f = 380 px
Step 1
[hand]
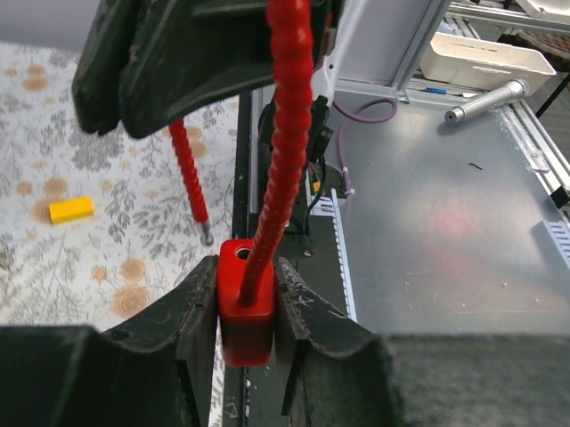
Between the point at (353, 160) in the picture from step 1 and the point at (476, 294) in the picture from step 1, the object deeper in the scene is the point at (353, 160) in the picture from step 1.
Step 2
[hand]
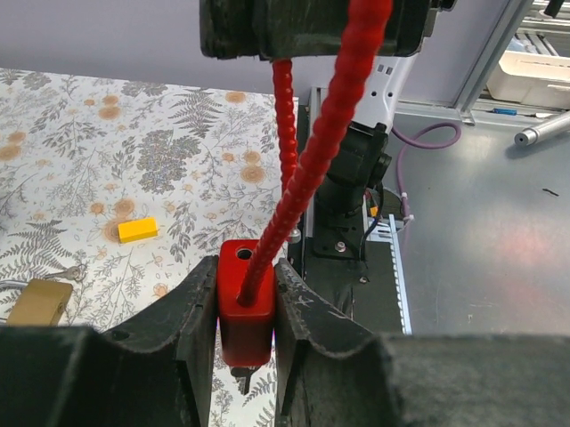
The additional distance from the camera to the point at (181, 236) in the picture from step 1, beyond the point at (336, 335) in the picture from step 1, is 0.404m.
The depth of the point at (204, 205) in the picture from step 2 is 0.560m.
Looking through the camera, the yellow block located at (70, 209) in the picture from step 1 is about 0.458m away.
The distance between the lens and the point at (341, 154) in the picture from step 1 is 0.638m.
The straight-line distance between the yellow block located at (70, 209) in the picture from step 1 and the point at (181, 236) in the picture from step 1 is 0.143m.
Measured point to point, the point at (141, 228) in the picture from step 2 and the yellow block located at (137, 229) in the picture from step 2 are 0.005m apart.
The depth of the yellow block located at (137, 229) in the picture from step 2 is 0.502m.
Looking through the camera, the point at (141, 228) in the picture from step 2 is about 0.504m away.
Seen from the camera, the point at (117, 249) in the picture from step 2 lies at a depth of 0.492m.
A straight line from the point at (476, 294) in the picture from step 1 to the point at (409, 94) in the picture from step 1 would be 0.445m long.
